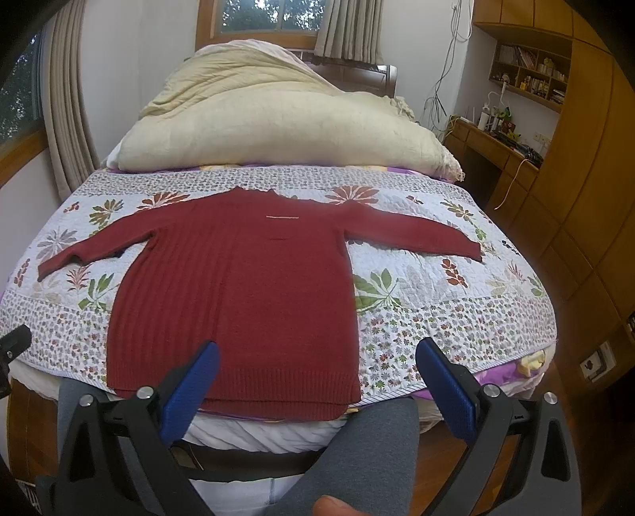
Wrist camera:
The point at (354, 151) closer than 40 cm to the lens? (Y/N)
N.
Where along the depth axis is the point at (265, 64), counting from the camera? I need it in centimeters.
The point at (265, 64) sits about 81.4 cm away.
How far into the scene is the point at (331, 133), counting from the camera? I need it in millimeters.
Roughly 807 mm.
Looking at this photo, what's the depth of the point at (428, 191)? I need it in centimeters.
The point at (428, 191) sits about 81.1 cm away.
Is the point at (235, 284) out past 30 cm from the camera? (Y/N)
Y.
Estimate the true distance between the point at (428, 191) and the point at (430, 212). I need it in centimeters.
roughly 20.9 cm
